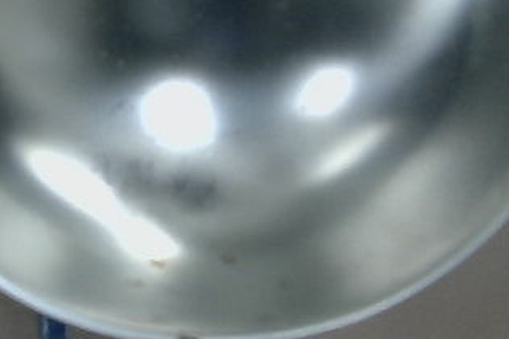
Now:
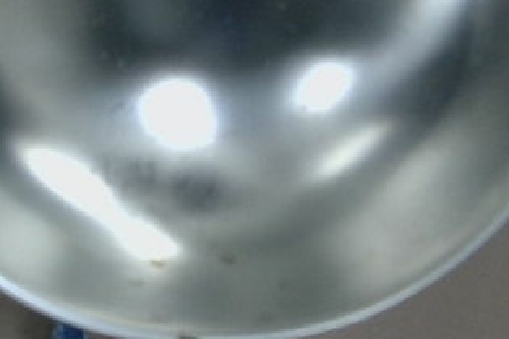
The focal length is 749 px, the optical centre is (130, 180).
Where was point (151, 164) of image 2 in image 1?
moved
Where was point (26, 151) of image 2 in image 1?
moved
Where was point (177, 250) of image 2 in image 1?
moved
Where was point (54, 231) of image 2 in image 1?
moved
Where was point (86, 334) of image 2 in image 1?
out of view
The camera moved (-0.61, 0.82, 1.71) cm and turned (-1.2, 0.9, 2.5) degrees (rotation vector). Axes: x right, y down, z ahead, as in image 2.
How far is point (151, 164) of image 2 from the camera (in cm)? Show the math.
Match in image 1: it moved, so can't triangulate
Depth: about 12.4 cm
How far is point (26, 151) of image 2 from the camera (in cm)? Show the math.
Match in image 1: it moved, so can't triangulate
Depth: about 12.1 cm
